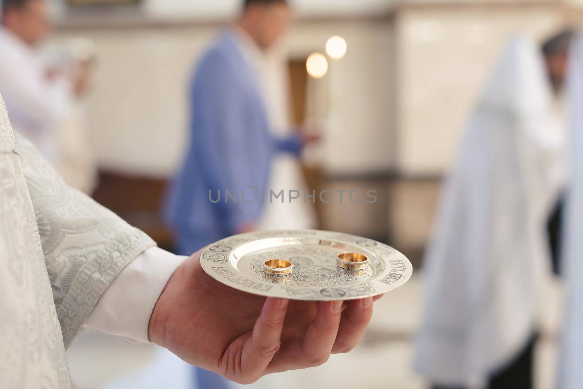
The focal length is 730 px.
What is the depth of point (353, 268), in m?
0.542
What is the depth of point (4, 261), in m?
0.499
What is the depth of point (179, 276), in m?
0.614
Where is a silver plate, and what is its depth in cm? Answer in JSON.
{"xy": [307, 265], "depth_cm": 56.2}
